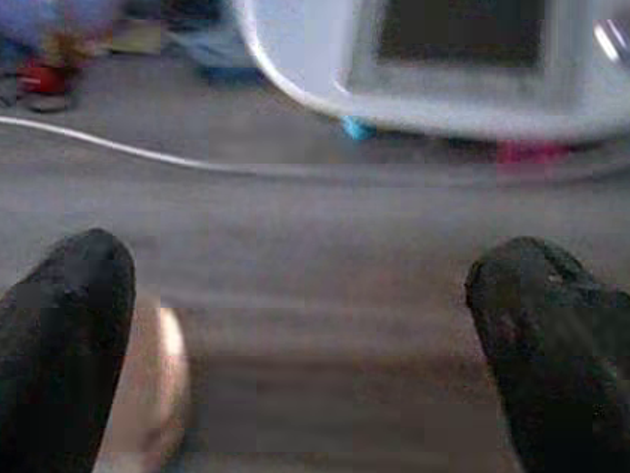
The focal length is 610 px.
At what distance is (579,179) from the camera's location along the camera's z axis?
1.016 feet

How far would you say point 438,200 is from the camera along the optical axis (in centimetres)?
30.0

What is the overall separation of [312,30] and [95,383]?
0.316 metres

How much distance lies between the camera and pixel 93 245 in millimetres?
88

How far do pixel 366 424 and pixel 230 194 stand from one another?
0.505ft

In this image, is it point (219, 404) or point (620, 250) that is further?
point (620, 250)

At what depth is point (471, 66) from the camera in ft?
1.108

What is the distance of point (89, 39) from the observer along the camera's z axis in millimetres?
515

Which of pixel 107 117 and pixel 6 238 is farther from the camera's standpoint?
pixel 107 117

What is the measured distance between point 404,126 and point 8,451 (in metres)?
0.311

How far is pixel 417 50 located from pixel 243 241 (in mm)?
157

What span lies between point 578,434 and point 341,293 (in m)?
0.173

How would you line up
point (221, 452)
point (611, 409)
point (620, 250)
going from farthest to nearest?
point (620, 250), point (221, 452), point (611, 409)

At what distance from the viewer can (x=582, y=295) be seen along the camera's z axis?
79 millimetres

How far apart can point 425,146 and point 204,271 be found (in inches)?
6.08

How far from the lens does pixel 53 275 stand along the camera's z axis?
0.077 meters

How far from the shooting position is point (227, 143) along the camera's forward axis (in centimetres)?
36.0

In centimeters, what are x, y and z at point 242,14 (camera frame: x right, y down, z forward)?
(-4.5, -13.7, 37.0)

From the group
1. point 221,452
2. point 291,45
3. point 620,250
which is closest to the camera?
point 221,452

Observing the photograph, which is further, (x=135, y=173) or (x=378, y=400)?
(x=135, y=173)

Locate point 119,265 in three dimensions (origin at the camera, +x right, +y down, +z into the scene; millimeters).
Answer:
(-30, 4, 89)

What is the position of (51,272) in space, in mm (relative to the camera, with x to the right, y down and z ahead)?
(-35, 5, 78)

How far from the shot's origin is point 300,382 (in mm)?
207
